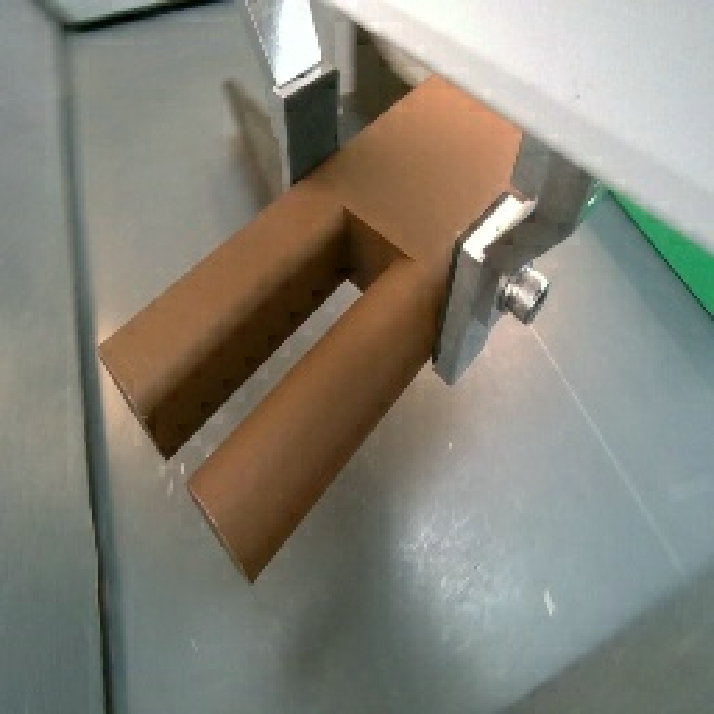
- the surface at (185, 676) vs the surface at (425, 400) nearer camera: The surface at (185, 676)
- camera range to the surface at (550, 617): 0.193 m
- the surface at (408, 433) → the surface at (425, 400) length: 0.019 m
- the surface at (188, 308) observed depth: 0.127 m
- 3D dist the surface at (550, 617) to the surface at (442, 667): 0.053 m
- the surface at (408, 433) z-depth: 0.232 m
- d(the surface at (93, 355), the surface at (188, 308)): 0.160 m
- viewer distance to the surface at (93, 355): 0.250 m
